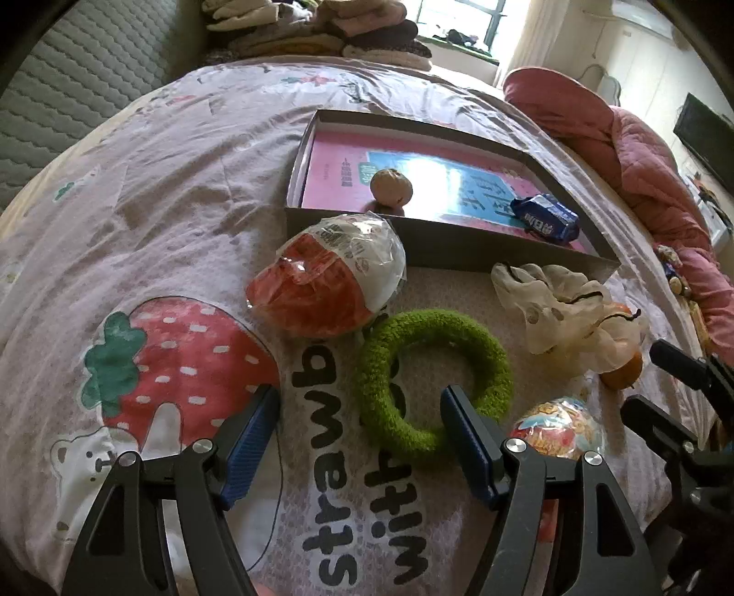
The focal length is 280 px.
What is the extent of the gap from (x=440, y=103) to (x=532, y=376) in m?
0.56

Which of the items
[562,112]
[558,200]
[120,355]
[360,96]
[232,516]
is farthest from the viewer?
[562,112]

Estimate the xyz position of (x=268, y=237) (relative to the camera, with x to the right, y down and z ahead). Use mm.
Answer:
(-62, -51, 177)

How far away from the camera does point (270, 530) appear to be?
8.7 cm

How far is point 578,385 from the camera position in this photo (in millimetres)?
144

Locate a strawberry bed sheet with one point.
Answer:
(152, 257)

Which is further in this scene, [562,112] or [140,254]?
[562,112]

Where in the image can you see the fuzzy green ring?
(434, 381)

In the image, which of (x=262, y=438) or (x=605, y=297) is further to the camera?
(x=605, y=297)

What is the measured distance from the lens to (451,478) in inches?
4.34

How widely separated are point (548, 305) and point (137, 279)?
0.759ft

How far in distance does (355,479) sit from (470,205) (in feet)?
0.76

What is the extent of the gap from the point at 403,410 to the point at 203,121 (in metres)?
0.42

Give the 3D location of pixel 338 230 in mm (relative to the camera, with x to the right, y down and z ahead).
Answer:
(-10, -35, 114)

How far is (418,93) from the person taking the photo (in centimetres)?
46.6

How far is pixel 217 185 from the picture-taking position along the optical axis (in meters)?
0.20

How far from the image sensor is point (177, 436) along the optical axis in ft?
0.33

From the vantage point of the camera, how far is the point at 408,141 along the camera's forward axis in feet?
0.97

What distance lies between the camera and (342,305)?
0.11 metres
